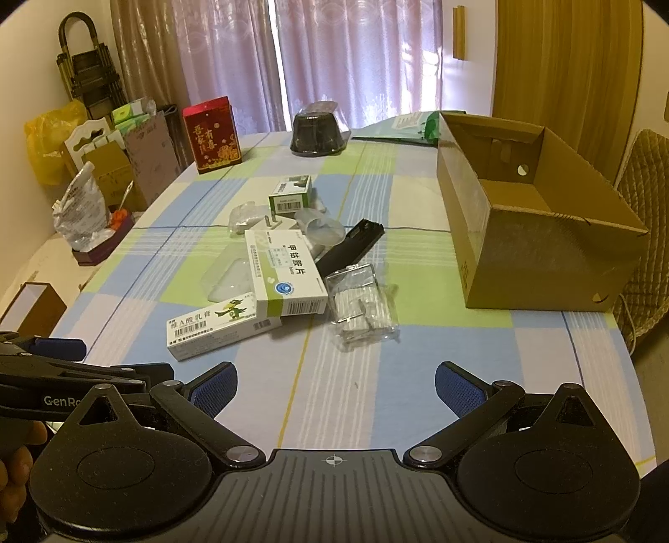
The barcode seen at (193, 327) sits 300 mm from the camera.
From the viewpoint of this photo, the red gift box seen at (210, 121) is 559 mm away.
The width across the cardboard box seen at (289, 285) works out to 68 mm.
